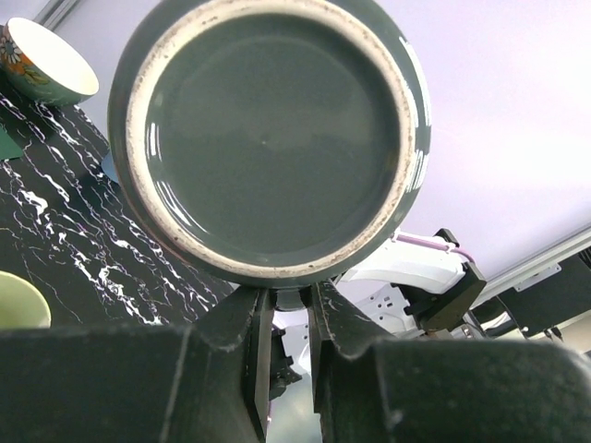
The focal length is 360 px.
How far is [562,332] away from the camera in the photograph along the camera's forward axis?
0.896 meters

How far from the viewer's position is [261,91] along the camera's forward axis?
8.6 centimetres

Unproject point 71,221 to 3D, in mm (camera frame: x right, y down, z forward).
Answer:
(-342, -4, 542)

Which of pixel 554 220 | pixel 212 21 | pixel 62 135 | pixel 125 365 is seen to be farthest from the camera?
pixel 554 220

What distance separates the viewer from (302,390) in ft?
2.636

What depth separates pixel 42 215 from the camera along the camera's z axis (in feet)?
1.662

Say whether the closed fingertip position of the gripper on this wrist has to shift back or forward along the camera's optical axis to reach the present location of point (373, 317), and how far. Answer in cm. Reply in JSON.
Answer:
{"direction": "forward", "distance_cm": 37.0}

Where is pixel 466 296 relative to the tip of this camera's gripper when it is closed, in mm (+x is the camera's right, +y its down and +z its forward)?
(222, 74, 314)

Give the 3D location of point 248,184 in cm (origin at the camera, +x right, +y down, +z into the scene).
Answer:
(-1.2, -1.0, 9.2)

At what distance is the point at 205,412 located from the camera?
5.0 cm

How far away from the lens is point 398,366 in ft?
0.130

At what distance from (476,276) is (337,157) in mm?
420

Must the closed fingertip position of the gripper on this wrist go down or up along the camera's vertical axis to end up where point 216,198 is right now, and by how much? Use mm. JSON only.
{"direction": "up", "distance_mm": 26}

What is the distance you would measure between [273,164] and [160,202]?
31 mm

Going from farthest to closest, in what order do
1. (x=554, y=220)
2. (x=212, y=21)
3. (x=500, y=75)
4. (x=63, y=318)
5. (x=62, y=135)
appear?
1. (x=554, y=220)
2. (x=500, y=75)
3. (x=62, y=135)
4. (x=63, y=318)
5. (x=212, y=21)

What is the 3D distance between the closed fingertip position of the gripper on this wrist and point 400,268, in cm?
28.8

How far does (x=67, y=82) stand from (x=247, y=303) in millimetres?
757

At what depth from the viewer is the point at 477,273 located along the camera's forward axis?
45.2 cm

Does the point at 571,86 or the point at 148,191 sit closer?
the point at 148,191

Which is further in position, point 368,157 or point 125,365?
point 368,157

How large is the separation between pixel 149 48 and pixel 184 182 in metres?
0.031

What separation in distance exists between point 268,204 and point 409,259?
344 mm

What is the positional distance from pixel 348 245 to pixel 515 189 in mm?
794

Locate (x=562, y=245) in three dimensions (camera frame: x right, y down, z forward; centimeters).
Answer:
(57.2, 4.5, 76.5)

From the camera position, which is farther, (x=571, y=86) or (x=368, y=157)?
(x=571, y=86)

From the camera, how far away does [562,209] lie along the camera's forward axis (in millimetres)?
754

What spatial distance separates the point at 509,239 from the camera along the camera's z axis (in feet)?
2.586
